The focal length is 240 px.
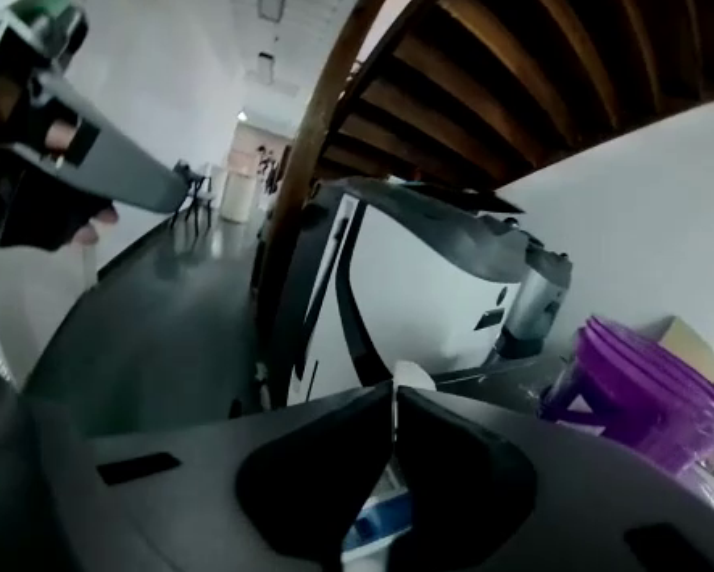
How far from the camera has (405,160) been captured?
1.41 meters

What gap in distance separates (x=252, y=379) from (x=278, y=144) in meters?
4.74

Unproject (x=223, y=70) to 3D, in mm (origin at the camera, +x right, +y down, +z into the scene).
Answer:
(-1885, -2750, 2374)

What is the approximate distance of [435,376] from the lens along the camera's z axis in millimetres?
295

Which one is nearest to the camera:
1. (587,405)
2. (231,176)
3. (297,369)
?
(587,405)

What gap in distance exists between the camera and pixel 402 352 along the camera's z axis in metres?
0.49

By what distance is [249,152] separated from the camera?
4.38m

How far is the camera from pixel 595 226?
0.93 metres

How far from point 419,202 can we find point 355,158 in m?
1.24

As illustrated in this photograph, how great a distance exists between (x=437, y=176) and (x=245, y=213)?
10.071 feet

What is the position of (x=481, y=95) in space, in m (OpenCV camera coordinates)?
(0.577, -0.936, 0.885)

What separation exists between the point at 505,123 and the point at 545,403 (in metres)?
1.42

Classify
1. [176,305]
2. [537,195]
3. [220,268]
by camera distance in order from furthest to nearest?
[220,268] > [176,305] > [537,195]

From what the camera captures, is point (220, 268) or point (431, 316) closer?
point (431, 316)

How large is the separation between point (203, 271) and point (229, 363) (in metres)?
1.11

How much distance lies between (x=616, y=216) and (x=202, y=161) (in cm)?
455.8

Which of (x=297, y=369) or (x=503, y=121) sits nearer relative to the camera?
(x=297, y=369)

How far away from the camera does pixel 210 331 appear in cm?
138.6

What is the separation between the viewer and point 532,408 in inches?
10.52

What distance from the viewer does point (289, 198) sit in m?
1.36

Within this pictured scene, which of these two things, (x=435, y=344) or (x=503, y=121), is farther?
(x=503, y=121)

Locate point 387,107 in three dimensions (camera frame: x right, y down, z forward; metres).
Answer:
(0.125, -0.886, 1.019)

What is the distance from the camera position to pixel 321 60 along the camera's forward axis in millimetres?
2341
